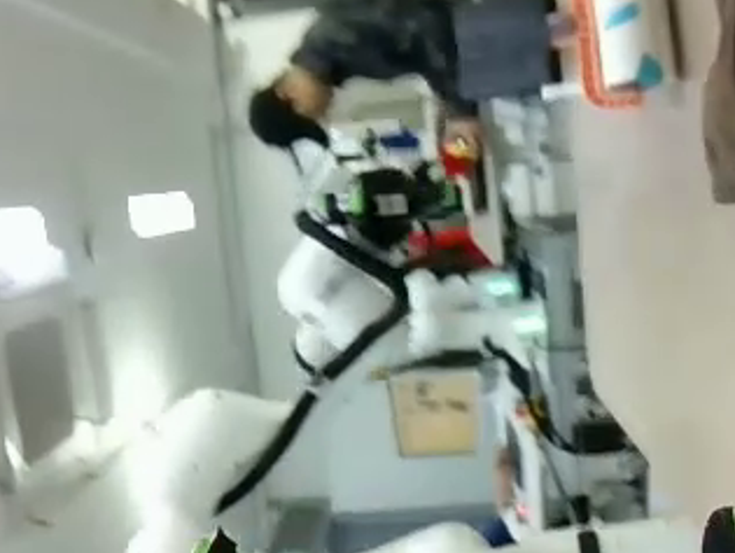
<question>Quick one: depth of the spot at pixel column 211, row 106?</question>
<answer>Around 5.544 meters.</answer>
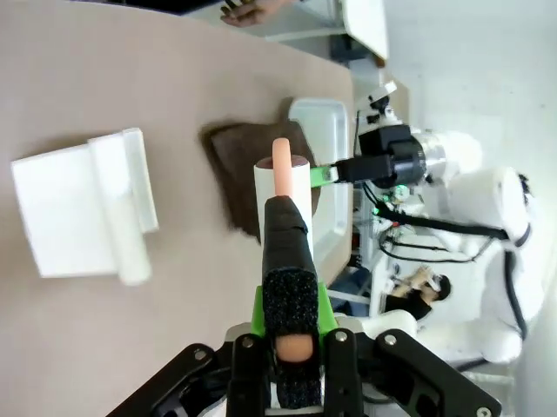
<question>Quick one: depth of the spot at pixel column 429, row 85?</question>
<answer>Around 3.330 meters.</answer>
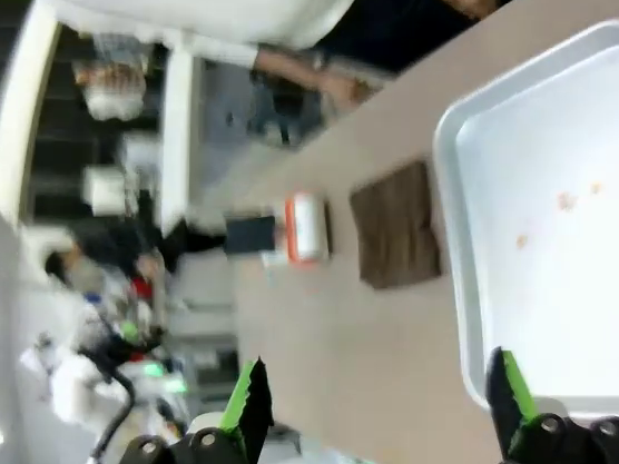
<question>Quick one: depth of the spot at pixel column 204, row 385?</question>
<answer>Around 2.187 meters.</answer>
